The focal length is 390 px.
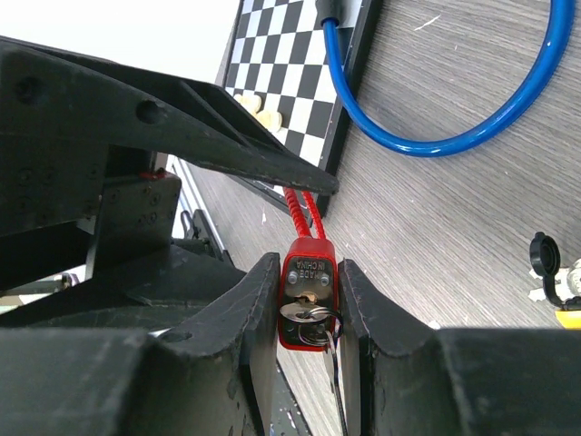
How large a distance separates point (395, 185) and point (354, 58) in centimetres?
12.6

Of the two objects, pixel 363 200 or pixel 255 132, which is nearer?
pixel 255 132

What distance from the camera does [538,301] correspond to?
0.224m

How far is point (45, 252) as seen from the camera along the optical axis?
0.544 ft

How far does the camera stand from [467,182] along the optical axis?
271 mm

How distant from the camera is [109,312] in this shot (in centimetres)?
15.1

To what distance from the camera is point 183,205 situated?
77.7cm

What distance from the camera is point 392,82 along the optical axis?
1.120ft

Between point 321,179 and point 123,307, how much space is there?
0.092 meters

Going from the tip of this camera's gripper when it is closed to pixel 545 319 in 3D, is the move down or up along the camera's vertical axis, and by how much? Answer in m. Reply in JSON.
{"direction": "down", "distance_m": 0.042}

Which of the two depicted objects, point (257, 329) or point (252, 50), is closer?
point (257, 329)

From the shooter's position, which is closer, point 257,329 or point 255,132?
point 257,329

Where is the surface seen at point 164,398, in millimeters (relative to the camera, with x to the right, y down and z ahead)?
(-13, 19, 41)

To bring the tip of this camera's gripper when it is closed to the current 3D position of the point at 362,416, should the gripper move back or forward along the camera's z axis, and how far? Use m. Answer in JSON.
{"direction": "back", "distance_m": 0.076}

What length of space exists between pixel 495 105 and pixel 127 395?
0.940ft

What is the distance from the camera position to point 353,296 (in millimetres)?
100

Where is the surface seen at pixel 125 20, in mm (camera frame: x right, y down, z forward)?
(-271, -326, 664)

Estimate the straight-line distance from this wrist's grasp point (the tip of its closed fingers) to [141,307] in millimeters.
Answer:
68

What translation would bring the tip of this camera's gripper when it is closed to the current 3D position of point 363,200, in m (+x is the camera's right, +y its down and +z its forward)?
(0.060, -0.034, 0.210)

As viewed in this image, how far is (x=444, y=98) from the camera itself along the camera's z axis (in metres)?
0.294

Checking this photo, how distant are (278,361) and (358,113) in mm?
292

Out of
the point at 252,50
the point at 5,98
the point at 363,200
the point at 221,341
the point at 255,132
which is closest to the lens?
the point at 221,341

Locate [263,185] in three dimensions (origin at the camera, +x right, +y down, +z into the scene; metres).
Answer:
(-0.031, -0.039, 0.474)

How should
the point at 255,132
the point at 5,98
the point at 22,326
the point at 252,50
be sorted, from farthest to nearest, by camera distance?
the point at 252,50
the point at 255,132
the point at 22,326
the point at 5,98

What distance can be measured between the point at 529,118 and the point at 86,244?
0.259 meters

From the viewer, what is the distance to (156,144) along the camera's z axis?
0.135 meters

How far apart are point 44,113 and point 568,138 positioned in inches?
10.00
